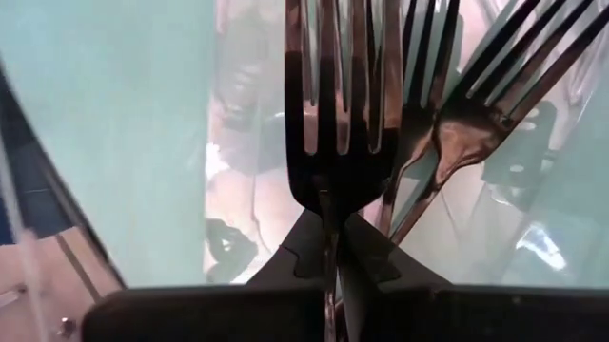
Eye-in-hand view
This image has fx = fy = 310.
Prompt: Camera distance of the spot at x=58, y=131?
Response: It's roughly 0.209 m from the lens.

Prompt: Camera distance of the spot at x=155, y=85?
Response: It's roughly 0.169 m from the lens.

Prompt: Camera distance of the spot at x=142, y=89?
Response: It's roughly 0.173 m from the lens.

